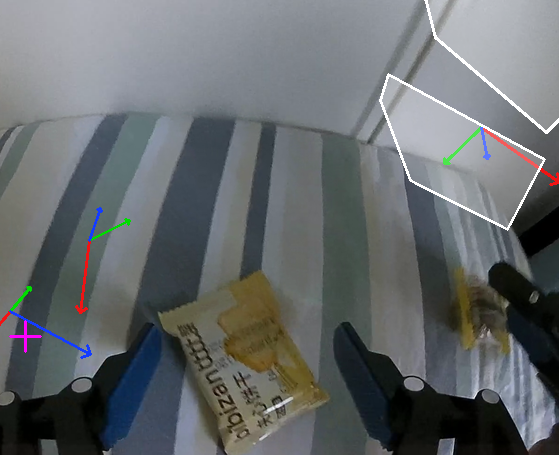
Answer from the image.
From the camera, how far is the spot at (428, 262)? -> about 15.2 centimeters
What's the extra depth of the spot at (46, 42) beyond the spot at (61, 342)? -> about 2.1 centimeters
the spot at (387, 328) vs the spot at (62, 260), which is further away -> the spot at (387, 328)
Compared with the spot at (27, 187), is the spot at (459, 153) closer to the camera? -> no
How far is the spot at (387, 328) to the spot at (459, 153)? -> about 19.4 centimeters
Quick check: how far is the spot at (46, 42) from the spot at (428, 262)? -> about 26.7 centimeters
